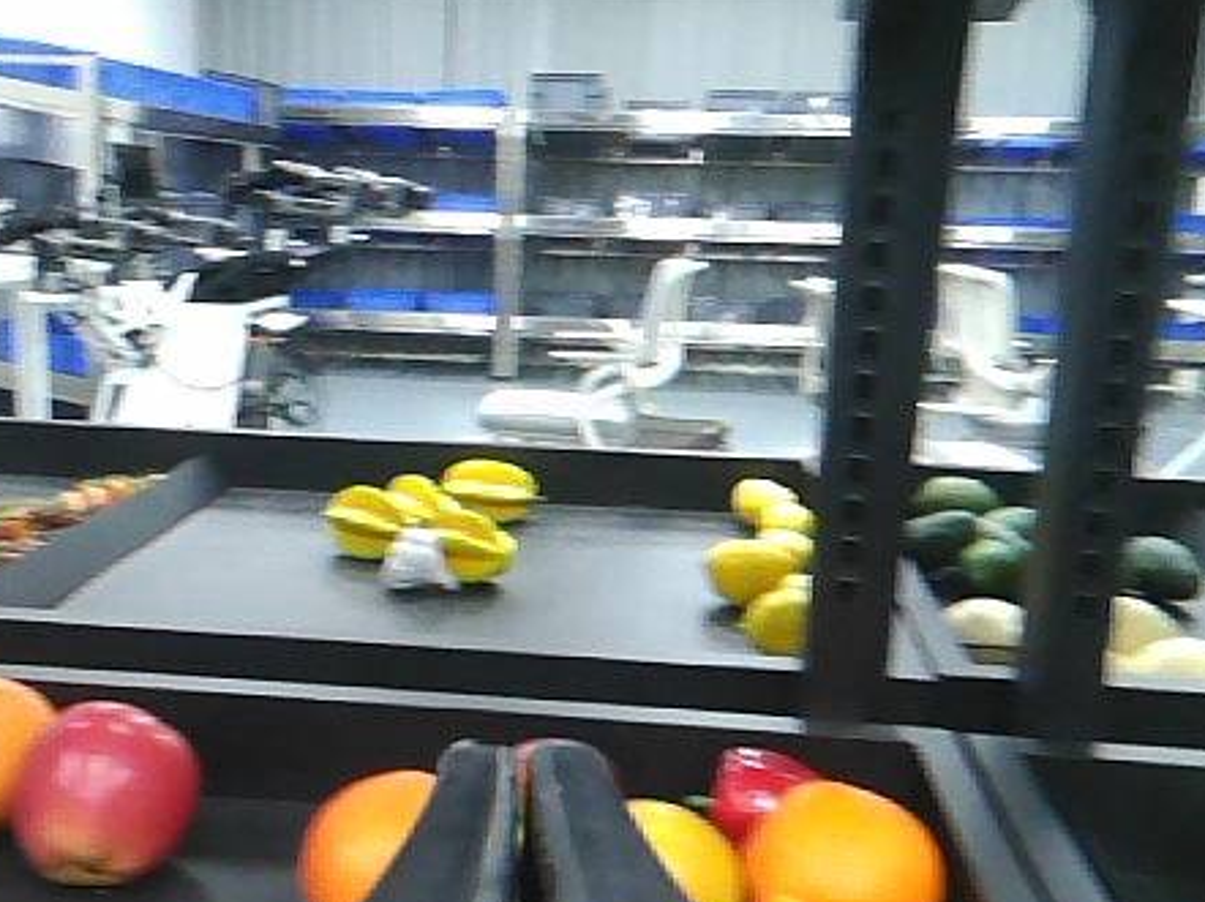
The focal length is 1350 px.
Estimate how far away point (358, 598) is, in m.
1.21
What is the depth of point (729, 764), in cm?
74.4
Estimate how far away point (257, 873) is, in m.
0.74
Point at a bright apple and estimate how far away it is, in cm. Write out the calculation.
Location: (104, 807)
Edges: (83, 883), (131, 707)
Span in the image = sqrt((131 - 83)**2 + (883 - 707)**2) = 182 px
True span ~ 9.2 cm
Depth = focal length * true span / span in the image = 1350 * 9.2 / 182 = 68.2 cm
